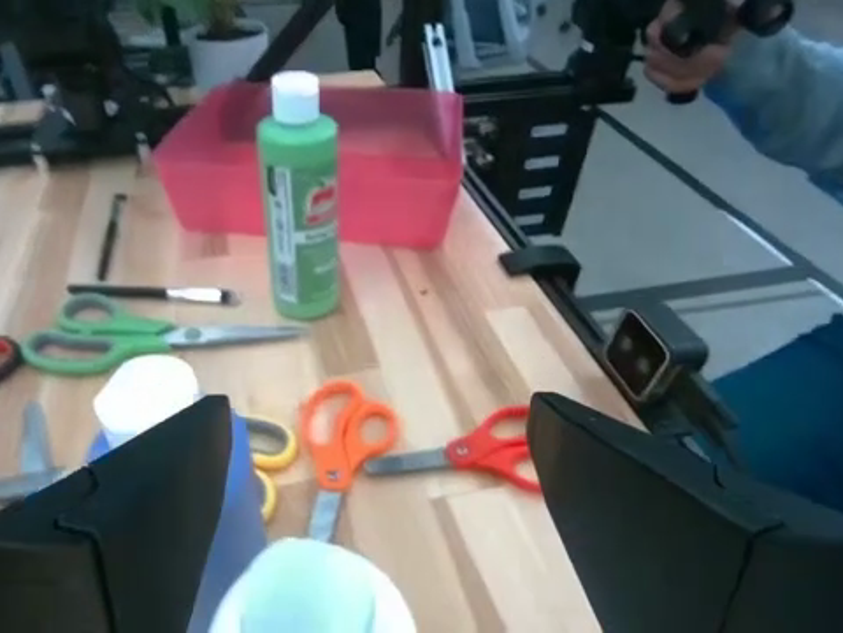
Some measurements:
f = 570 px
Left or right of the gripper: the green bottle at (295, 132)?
Left.

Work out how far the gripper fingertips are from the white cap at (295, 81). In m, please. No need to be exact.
0.27 m.

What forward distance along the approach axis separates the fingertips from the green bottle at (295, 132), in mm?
257 mm.

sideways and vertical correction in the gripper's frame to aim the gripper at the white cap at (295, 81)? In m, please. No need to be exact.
Left 0.04 m, up 0.07 m.

